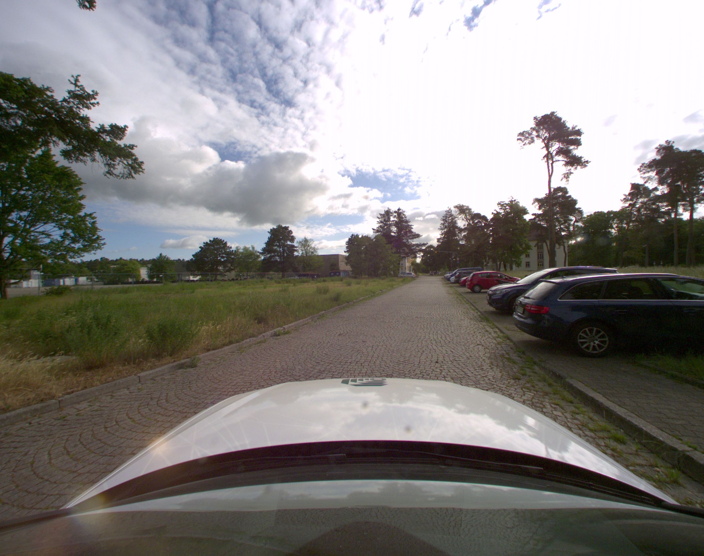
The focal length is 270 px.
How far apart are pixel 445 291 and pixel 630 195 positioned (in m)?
78.5

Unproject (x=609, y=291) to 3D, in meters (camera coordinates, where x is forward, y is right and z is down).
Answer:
(4.75, 4.59, 0.24)

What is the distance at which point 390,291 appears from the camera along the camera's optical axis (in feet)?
73.6

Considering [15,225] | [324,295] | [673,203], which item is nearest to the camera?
[324,295]

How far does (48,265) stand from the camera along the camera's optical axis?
2027 cm

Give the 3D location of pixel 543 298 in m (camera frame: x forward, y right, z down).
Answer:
(5.10, 3.63, 0.39)

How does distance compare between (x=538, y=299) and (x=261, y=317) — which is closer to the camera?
(x=538, y=299)

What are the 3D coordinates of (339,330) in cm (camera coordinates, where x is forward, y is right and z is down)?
(763, -34, 142)

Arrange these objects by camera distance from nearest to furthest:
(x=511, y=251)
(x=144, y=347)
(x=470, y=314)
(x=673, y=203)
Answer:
1. (x=144, y=347)
2. (x=470, y=314)
3. (x=673, y=203)
4. (x=511, y=251)

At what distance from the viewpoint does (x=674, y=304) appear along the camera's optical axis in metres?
4.34

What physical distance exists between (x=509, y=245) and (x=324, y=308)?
66493 mm

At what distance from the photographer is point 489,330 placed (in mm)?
7289

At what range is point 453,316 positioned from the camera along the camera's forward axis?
9321 millimetres

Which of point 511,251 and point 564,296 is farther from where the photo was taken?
point 511,251

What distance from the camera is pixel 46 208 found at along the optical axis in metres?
18.6

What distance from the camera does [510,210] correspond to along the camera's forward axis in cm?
6556

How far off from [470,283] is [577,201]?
5218cm

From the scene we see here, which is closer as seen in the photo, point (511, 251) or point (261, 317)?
point (261, 317)

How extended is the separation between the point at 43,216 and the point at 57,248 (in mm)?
2438

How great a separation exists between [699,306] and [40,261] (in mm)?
32146

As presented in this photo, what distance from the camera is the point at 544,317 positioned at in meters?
5.04

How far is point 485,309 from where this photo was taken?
424 inches

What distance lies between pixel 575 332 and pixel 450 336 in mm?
2453
